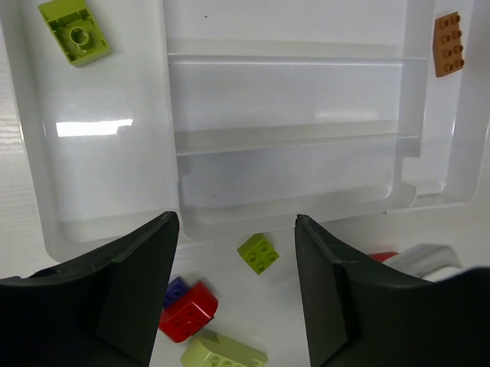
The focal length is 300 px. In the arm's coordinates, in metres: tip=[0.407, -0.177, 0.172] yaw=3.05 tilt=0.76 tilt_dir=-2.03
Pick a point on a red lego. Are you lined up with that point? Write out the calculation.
Red lego: pixel (194, 310)
Where the gripper would land if lowered straight down: (188, 175)
Offset right in the picture: about 0.000 m
Offset up in the picture: about -0.133 m
Picture right, in the arm's axes = (cos(yaw), sin(yaw)) = (cos(3.05), sin(3.05)) = (-0.996, 0.091)
Picture up, in the arm's axes = (-sin(yaw), cos(yaw)) = (-0.091, -0.996)
Move = offset right * picture right + offset up * picture up = 0.000 * (-0.996, 0.091) + (-0.133) * (-0.091, -0.996) = (0.012, 0.132) m
Goal = tip + move = (0.407, -0.177) + (0.012, 0.132) = (0.419, -0.045) m
Distance to move = sqrt(0.012^2 + 0.132^2) = 0.133 m
Lined up (within 0.02 m)? 0.133 >= 0.02, so no
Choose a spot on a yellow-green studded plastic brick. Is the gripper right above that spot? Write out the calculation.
Yellow-green studded plastic brick: pixel (69, 18)
Where the gripper would land if lowered straight down: (188, 175)
Offset right in the picture: about -0.089 m
Offset up in the picture: about 0.124 m
Picture right, in the arm's axes = (cos(yaw), sin(yaw)) = (cos(3.05), sin(3.05)) = (-0.996, 0.091)
Picture up, in the arm's axes = (-sin(yaw), cos(yaw)) = (-0.091, -0.996)
Move = offset right * picture right + offset up * picture up = -0.089 * (-0.996, 0.091) + 0.124 * (-0.091, -0.996) = (0.077, -0.132) m
Goal = tip + move = (0.407, -0.177) + (0.077, -0.132) = (0.484, -0.309) m
Distance to move = sqrt(0.077^2 + (-0.132)^2) = 0.153 m
Lined up (within 0.02 m)? 0.153 >= 0.02, so no
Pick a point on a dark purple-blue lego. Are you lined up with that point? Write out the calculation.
Dark purple-blue lego: pixel (178, 288)
Where the gripper would land if lowered straight down: (188, 175)
Offset right in the picture: about -0.014 m
Offset up in the picture: about -0.116 m
Picture right, in the arm's axes = (cos(yaw), sin(yaw)) = (cos(3.05), sin(3.05)) = (-0.996, 0.091)
Picture up, in the arm's axes = (-sin(yaw), cos(yaw)) = (-0.091, -0.996)
Move = offset right * picture right + offset up * picture up = -0.014 * (-0.996, 0.091) + (-0.116) * (-0.091, -0.996) = (0.025, 0.114) m
Goal = tip + move = (0.407, -0.177) + (0.025, 0.114) = (0.432, -0.063) m
Distance to move = sqrt(0.025^2 + 0.114^2) = 0.117 m
Lined up (within 0.02 m)? 0.117 >= 0.02, so no
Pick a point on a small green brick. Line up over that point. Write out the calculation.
Small green brick: pixel (257, 251)
Where the gripper would land if lowered straight down: (188, 175)
Offset right in the picture: about 0.068 m
Offset up in the picture: about -0.082 m
Picture right, in the arm's axes = (cos(yaw), sin(yaw)) = (cos(3.05), sin(3.05)) = (-0.996, 0.091)
Picture up, in the arm's axes = (-sin(yaw), cos(yaw)) = (-0.091, -0.996)
Move = offset right * picture right + offset up * picture up = 0.068 * (-0.996, 0.091) + (-0.082) * (-0.091, -0.996) = (-0.060, 0.088) m
Goal = tip + move = (0.407, -0.177) + (-0.060, 0.088) = (0.347, -0.089) m
Distance to move = sqrt((-0.060)^2 + 0.088^2) = 0.107 m
Lined up to begin with (within 0.02 m)? 0.107 >= 0.02, so no
